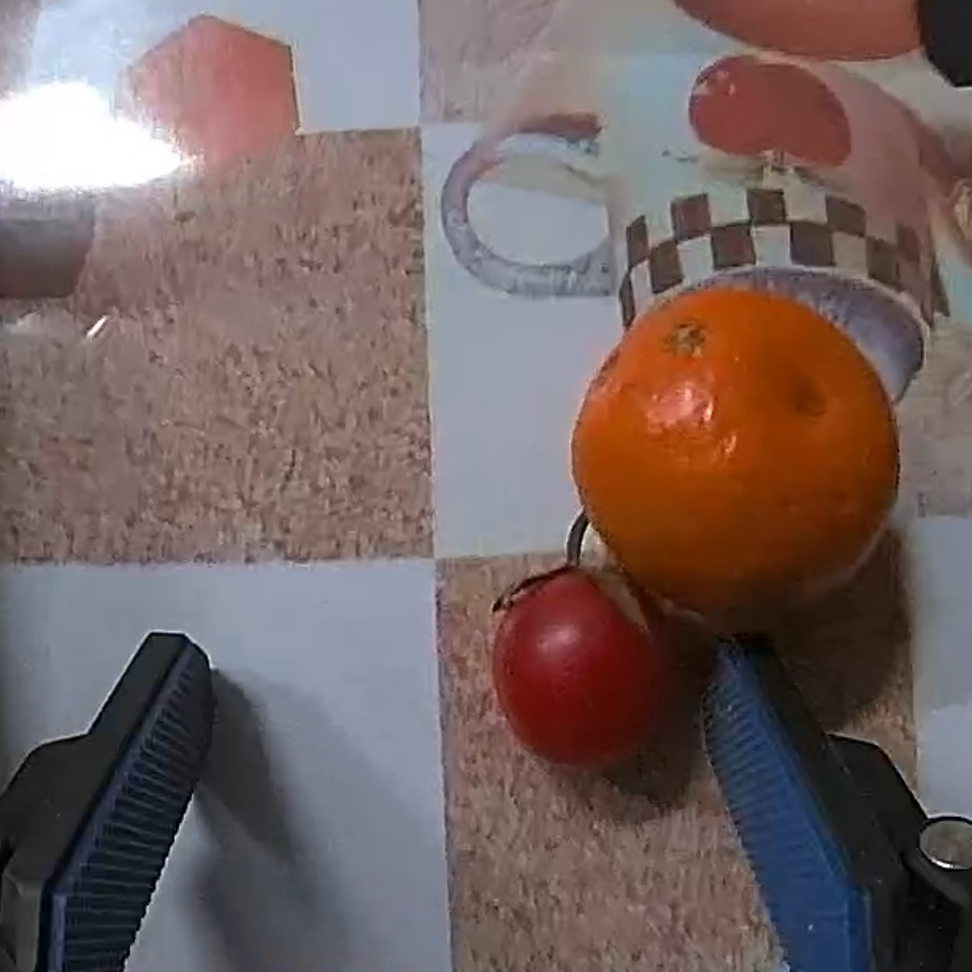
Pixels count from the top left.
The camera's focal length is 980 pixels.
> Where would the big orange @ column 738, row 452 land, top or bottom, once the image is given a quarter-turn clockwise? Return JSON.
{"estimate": "bottom"}
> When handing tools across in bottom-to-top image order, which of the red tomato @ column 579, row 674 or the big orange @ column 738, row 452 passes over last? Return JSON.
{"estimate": "the big orange"}
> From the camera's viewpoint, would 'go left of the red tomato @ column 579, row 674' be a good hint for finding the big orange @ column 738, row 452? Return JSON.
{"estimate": "no"}
